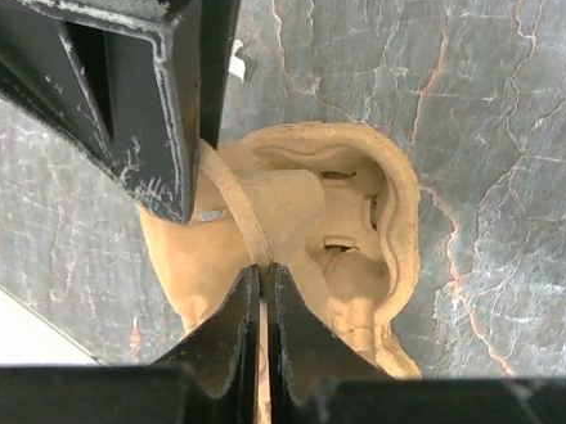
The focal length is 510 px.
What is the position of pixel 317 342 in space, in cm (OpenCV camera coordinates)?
(0.6, 2.3, 8.8)

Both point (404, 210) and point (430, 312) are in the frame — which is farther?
point (430, 312)

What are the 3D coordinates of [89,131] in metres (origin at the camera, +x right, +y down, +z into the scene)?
(-0.054, -0.023, 0.140)

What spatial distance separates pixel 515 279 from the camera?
0.28 metres

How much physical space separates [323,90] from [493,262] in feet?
0.45

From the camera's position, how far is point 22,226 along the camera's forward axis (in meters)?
0.46

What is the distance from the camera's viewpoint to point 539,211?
261mm

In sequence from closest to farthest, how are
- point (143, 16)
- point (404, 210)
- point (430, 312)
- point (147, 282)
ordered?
point (143, 16) → point (404, 210) → point (430, 312) → point (147, 282)

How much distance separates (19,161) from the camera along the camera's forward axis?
435mm

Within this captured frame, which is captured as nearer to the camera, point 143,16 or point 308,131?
point 143,16

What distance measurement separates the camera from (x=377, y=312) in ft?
0.83

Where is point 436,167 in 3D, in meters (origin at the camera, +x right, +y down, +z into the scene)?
(0.084, -0.024, 0.278)

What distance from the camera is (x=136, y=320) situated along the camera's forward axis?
0.42 meters

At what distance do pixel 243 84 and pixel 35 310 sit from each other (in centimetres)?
32.5

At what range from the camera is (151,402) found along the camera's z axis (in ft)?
0.11

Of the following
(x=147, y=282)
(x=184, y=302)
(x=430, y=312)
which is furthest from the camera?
(x=147, y=282)

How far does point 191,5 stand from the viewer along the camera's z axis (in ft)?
0.34

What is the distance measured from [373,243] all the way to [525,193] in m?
0.08

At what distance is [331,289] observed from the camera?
0.903 ft

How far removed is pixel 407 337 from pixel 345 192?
0.337ft

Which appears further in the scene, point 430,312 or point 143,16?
point 430,312

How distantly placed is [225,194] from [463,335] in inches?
8.07

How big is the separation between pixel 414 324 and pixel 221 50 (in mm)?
219
